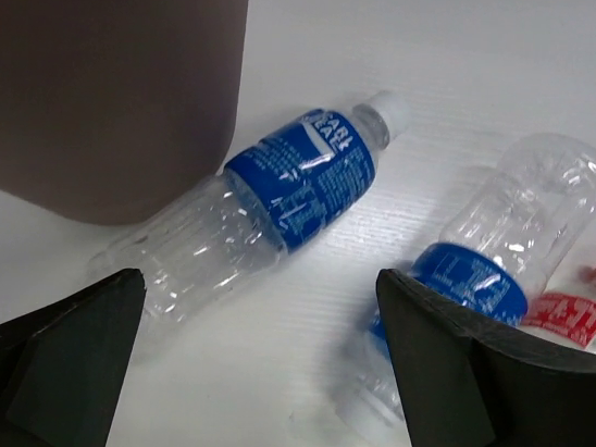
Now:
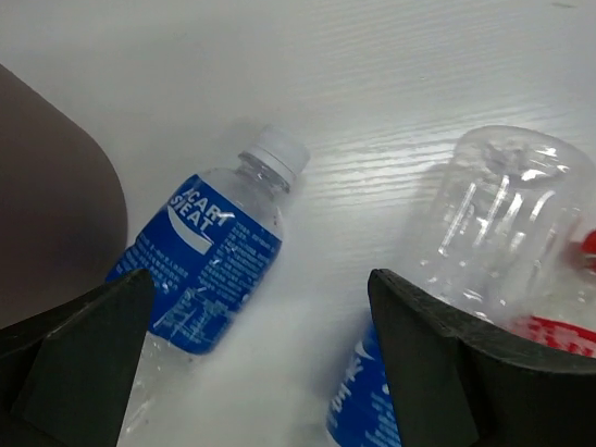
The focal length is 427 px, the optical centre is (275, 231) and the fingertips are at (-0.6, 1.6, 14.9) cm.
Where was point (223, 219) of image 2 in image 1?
[348, 140]
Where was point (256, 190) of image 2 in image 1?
[369, 134]
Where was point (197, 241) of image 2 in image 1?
[325, 149]
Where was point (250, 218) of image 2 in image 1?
[366, 148]
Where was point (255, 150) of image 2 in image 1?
[374, 105]
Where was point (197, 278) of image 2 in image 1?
[317, 178]
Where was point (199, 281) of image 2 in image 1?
[318, 180]
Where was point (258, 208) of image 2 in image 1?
[369, 146]
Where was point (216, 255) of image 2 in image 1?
[336, 165]
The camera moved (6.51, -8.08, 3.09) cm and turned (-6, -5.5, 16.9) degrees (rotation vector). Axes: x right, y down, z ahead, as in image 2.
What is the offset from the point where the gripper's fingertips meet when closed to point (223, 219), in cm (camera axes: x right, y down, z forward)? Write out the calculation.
Same point in image 1: (348, 140)
Lens distortion: small
Without the rotation = (348, 140) rotated by (6, 5.5, -16.9) degrees = (355, 66)
Parallax in y = 66 − 219 = -153 px
Pixels from centre = 66 − 231 = -165 px
Depth = (focal length × move down − pixels from centre × move ahead) ÷ parallax = (427 × (-8.08) − (-165) × 3.09) ÷ (-153) = (-3450.16 − (-509.85)) ÷ (-153) = -2940.31 ÷ (-153) = 19.2 cm
Right of the camera = (x − centre x) × depth ÷ focal length = (223 − 275) × 19.2 ÷ 427 = -2.3 cm
Down from the camera = (y − centre y) × depth ÷ focal length = (219 − 231) × 19.2 ÷ 427 = -0.5 cm
Offset = (right, down, depth) − fingertips = (-2.3, -0.5, 19.2) − (-0.6, 1.6, 14.9) = (-1.7, -2.1, 4.3) cm
Between the fingers? no
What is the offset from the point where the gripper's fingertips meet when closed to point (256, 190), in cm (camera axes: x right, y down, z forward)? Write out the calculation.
Same point in image 1: (369, 134)
Lens distortion: small
Without the rotation = (369, 134) rotated by (6, 5.5, -16.9) degrees = (375, 52)
Parallax in y = 52 − 190 = -138 px
Pixels from centre = 52 − 231 = -179 px
Depth = (focal length × move down − pixels from centre × move ahead) ÷ parallax = (427 × (-8.08) − (-179) × 3.09) ÷ (-138) = (-3450.16 − (-553.11)) ÷ (-138) = -2897.05 ÷ (-138) = 21.0 cm
Right of the camera = (x − centre x) × depth ÷ focal length = (256 − 275) × 21.0 ÷ 427 = -0.9 cm
Down from the camera = (y − centre y) × depth ÷ focal length = (190 − 231) × 21.0 ÷ 427 = -2.0 cm
Offset = (right, down, depth) − fingertips = (-0.9, -2.0, 21.0) − (-0.6, 1.6, 14.9) = (-0.3, -3.6, 6.1) cm
Between the fingers? no
